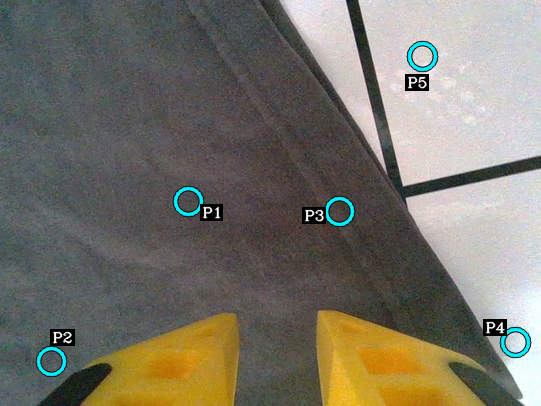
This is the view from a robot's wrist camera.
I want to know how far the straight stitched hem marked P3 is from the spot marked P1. 59 millimetres
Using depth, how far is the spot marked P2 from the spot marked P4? 187 millimetres
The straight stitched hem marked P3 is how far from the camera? 118 millimetres
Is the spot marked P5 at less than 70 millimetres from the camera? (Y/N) N
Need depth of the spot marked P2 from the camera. 152 millimetres
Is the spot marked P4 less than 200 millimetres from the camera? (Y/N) Y
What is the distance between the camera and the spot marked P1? 132 millimetres
